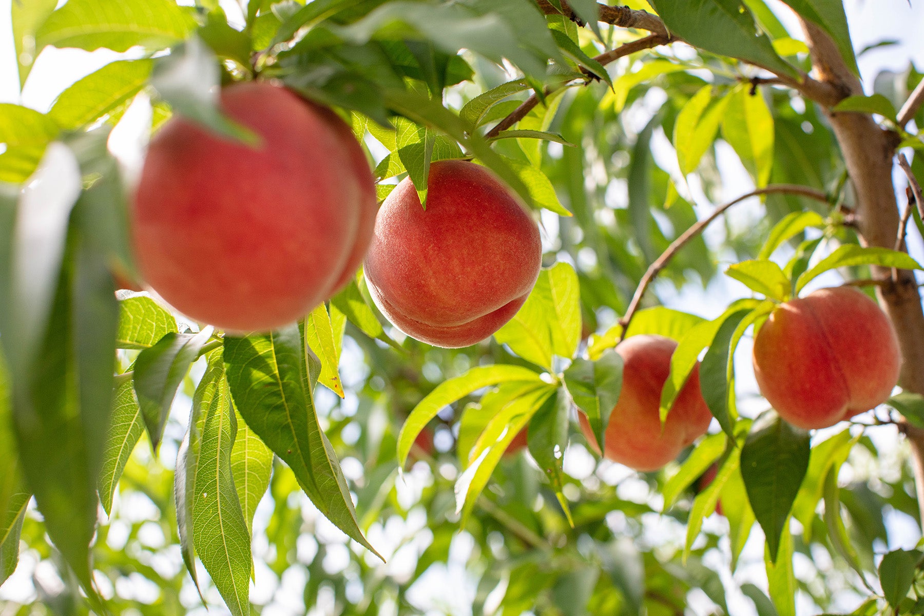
* **the point at (497, 260) camera range:** 17.0 inches
* **the narrow pointed leaf near (289, 418) depth (from camera):** 15.3 inches
* **further back: the green leaf near (192, 459) or the shaded leaf near (774, 474):** the shaded leaf
* **Euclidean the peach near (253, 211)–the shaded leaf near (774, 474):** 14.2 inches
* **the narrow pointed leaf near (289, 418) to the point at (263, 198) dist:** 4.7 inches
* **farther from camera (the peach near (253, 211) vs the point at (148, 27)):** the point at (148, 27)
* **viewer distance to the point at (312, 208):** 11.9 inches
* **the point at (263, 198) range from camera:** 11.6 inches
